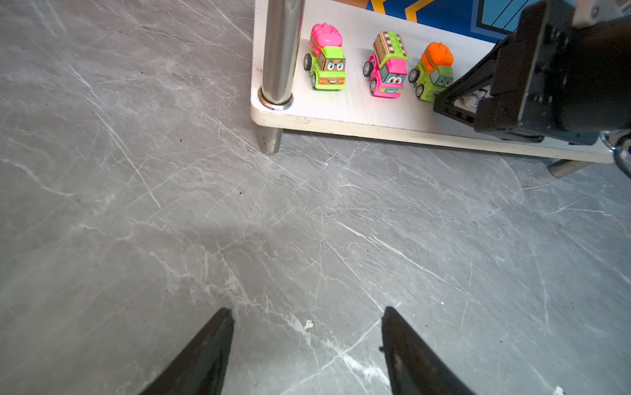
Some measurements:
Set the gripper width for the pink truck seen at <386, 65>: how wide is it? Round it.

approx. 4cm

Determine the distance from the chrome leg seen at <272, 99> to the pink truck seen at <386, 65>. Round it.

approx. 11cm

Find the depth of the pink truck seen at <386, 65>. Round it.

approx. 21cm

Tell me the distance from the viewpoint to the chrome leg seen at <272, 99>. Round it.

approx. 18cm

